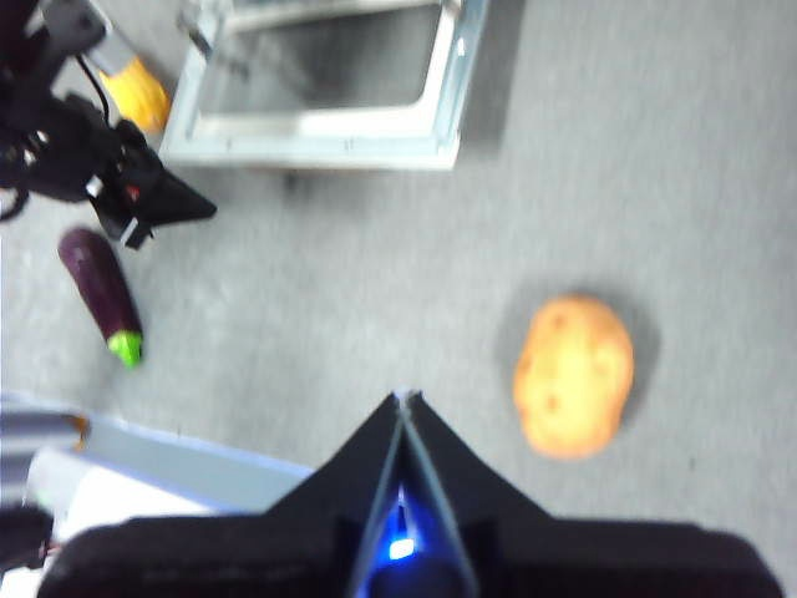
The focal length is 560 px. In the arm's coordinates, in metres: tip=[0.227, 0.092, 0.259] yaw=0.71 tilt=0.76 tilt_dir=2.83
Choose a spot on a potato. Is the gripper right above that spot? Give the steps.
Potato: pixel (575, 373)
Going straight down, the gripper lands at: (570, 431)
Error right in the picture: about 0.005 m
Error up in the picture: about 0.031 m
Picture right, in the arm's axes = (cos(yaw), sin(yaw)) = (cos(0.71), sin(0.71)) = (0.758, 0.652)
Picture up, in the arm's axes = (-sin(yaw), cos(yaw)) = (-0.652, 0.758)
Move = error right * picture right + error up * picture up = 0.005 * (0.758, 0.652) + 0.031 * (-0.652, 0.758) = (-0.016, 0.027) m
Target = tip + move = (0.227, 0.092) + (-0.016, 0.027) = (0.211, 0.119) m
Length of the move = sqrt((-0.016)^2 + 0.027^2) = 0.031 m
Lined up (within 0.02 m)? 0.031 >= 0.02, so no
